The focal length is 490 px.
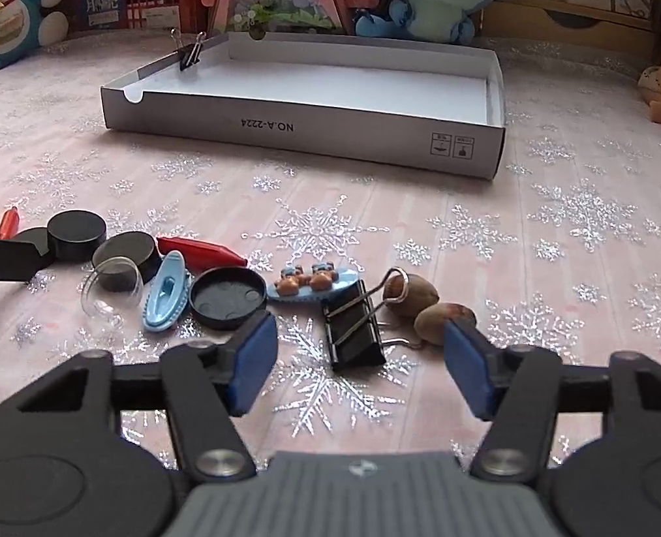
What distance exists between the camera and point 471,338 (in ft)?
0.34

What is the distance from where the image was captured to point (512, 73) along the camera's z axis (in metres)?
0.48

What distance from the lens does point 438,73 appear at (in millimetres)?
457

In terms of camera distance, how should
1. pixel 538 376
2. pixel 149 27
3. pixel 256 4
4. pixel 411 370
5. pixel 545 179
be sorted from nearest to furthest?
pixel 538 376, pixel 411 370, pixel 545 179, pixel 256 4, pixel 149 27

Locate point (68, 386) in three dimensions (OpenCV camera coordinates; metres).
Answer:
(-0.049, 0.023, 0.080)

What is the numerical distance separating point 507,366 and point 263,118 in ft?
0.84

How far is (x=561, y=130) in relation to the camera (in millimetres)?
354

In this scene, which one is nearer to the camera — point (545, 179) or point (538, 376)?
point (538, 376)

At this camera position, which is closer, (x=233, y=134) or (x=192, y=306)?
(x=192, y=306)

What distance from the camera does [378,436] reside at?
156 millimetres

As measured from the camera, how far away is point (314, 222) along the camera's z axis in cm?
25.2

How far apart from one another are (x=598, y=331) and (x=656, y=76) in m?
0.40

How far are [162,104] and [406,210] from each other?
0.19 m

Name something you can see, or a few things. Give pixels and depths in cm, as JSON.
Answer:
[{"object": "black binder clip", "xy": [355, 329], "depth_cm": 18.1}]

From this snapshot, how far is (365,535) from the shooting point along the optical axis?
0.05 meters

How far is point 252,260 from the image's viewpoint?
22.7 centimetres

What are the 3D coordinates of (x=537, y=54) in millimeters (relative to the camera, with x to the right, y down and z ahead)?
(246, -251, 502)
